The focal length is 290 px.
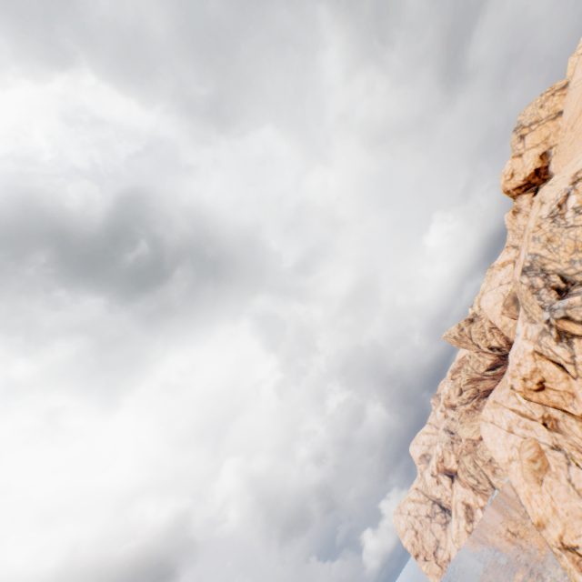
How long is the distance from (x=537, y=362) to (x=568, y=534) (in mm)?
29891

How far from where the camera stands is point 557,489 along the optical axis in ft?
121

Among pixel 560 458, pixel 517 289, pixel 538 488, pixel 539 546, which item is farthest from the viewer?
pixel 539 546

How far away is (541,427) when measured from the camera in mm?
37188

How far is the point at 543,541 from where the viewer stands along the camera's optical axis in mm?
58719

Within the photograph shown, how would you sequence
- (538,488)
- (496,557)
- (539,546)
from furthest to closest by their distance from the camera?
(496,557), (539,546), (538,488)

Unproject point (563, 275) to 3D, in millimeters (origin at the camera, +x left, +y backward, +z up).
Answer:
(-20459, -21859, 1195)

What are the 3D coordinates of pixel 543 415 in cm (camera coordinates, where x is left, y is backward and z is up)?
(-2507, -2891, -1233)

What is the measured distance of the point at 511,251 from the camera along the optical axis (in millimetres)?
46906

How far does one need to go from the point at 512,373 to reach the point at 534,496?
26.7 metres

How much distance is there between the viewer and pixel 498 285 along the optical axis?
48.7m

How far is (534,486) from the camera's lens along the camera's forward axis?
129 ft

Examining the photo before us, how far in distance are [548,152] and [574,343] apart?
28.6m

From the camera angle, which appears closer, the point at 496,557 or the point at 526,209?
the point at 526,209

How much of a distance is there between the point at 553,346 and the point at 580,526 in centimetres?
3092

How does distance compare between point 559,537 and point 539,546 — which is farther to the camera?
point 539,546

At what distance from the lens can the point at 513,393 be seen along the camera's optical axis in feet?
128

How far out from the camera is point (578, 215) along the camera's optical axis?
20.2 meters

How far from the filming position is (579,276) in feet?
69.1

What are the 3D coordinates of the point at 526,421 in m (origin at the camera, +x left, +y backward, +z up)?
(-31.58, -39.09, -17.53)

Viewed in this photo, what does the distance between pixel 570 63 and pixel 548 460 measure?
5712 cm

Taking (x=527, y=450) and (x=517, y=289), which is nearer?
(x=517, y=289)

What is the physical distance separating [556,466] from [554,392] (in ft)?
69.7
